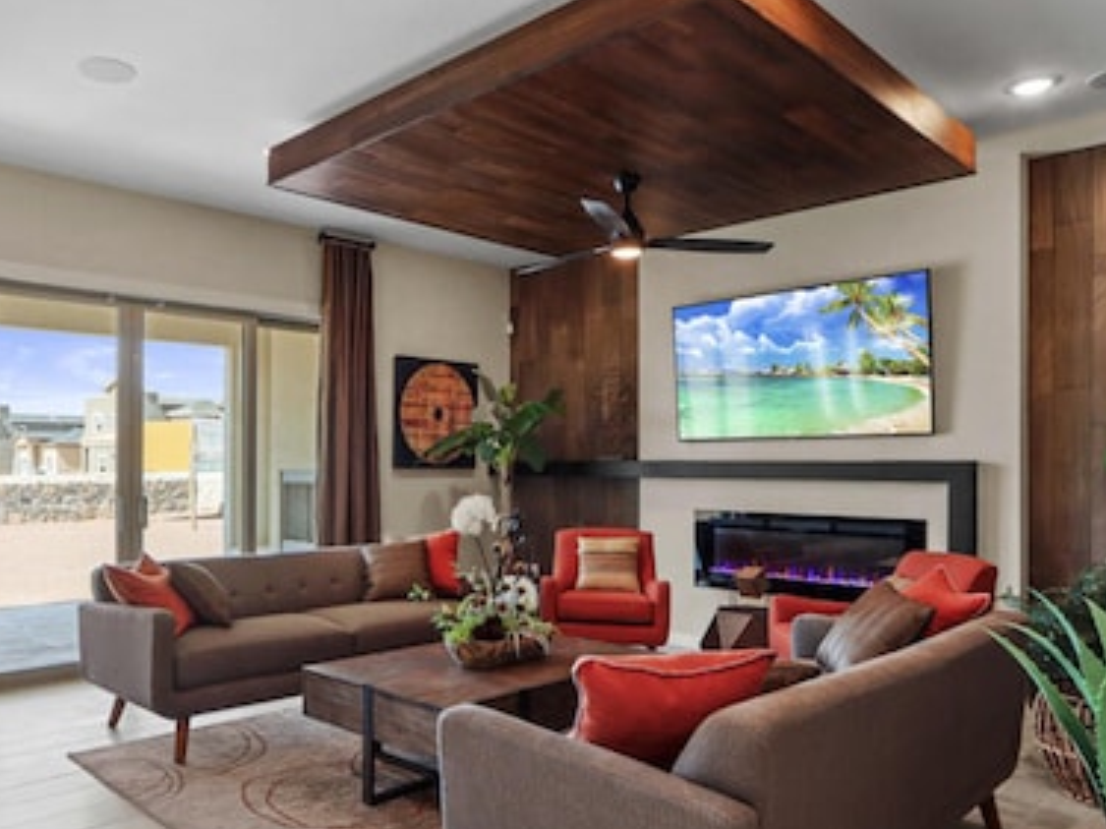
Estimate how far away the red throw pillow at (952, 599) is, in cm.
326.8
